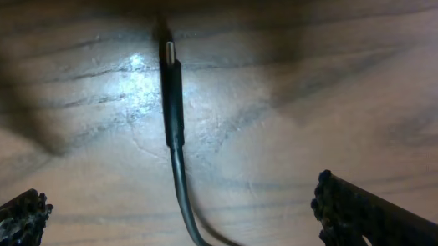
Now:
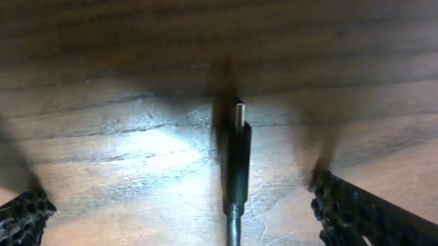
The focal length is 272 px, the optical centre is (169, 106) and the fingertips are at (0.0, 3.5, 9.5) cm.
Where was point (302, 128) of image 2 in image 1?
[232, 69]
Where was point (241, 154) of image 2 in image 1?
[172, 89]
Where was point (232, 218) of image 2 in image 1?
[174, 149]
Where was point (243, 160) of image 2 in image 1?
[175, 94]
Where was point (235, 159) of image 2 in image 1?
[172, 95]
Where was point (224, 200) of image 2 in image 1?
[166, 135]
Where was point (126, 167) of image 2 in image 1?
[82, 113]
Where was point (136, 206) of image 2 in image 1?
[96, 153]
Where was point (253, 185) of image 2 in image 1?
[199, 127]
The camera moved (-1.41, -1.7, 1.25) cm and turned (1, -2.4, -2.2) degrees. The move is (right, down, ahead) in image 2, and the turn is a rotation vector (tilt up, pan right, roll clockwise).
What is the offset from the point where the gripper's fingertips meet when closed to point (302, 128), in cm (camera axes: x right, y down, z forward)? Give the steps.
Match in image 1: (232, 69)
Lens distortion: small
With the camera's turn undone = (232, 69) rotated by (-1, 2.4, 2.2) degrees = (245, 76)
Disparity in x = 245 - 302 = -57 px
Pixels from centre = 245 - 169 = 76 px
Depth = (focal length * move right - pixels from centre * move ahead) / disparity = (272 * (-1.41) - 76 * 1.25) / (-57) = (-383.52 - 95) / (-57) = -478.52 / (-57) = 8.4 cm
Right of the camera = (x - centre x) * depth / focal length = (302 - 169) * 8.4 / 272 = 4.1 cm
Down from the camera = (y - centre y) * depth / focal length = (128 - 106) * 8.4 / 272 = 0.7 cm
From the fingertips = (right, down, depth) - fingertips = (4.1, 0.7, 8.4) - (0.0, 3.5, 9.5) = (4.1, -2.8, -1.1) cm
Between the fingers? no
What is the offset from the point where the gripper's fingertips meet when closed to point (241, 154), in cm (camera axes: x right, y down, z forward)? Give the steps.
Match in image 1: (172, 89)
Lens distortion: small
With the camera's turn undone = (172, 89) rotated by (-1, 2.4, 2.2) degrees = (184, 94)
Disparity in y = 94 - 154 = -60 px
Pixels from centre = 94 - 106 = -12 px
Depth = (focal length * move down - pixels from centre * move ahead) / disparity = (272 * (-1.7) - (-12) * 1.25) / (-60) = (-462.4 - (-15)) / (-60) = -447.4 / (-60) = 7.5 cm
Right of the camera = (x - centre x) * depth / focal length = (241 - 169) * 7.5 / 272 = 2.0 cm
Down from the camera = (y - centre y) * depth / focal length = (154 - 106) * 7.5 / 272 = 1.3 cm
From the fingertips = (right, down, depth) - fingertips = (2.0, 1.3, 7.5) - (0.0, 3.5, 9.5) = (2.0, -2.2, -2.0) cm
Between the fingers? no
